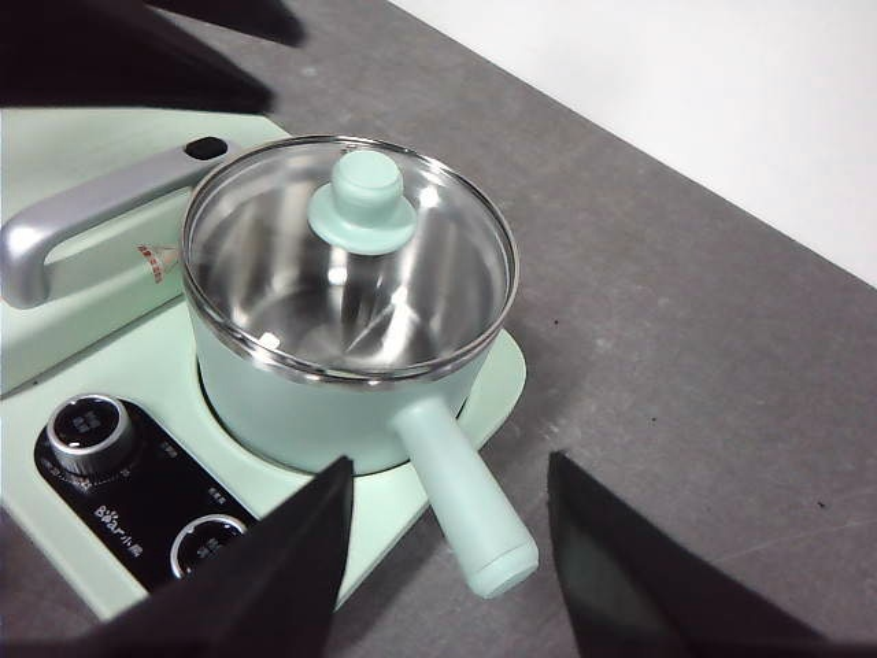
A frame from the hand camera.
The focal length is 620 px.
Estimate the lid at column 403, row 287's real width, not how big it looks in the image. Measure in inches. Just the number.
6.1

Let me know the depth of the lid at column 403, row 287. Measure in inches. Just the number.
13.0

